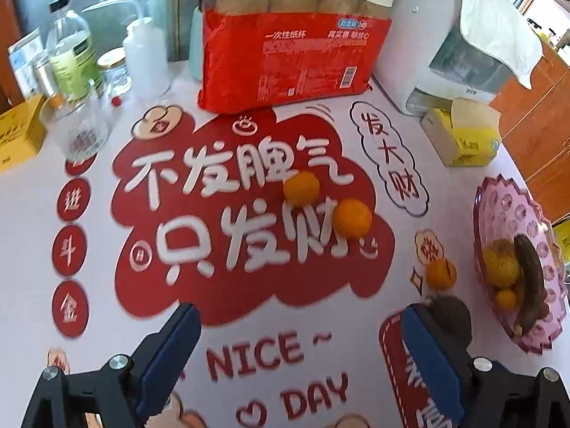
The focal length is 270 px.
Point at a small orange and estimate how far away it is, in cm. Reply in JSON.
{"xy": [352, 219], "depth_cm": 28.7}
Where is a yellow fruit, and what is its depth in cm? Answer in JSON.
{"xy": [441, 275], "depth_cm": 28.8}
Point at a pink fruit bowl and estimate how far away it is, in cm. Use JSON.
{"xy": [505, 211], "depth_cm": 36.3}
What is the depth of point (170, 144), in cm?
31.4
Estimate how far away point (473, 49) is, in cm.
29.5
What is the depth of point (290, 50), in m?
0.29
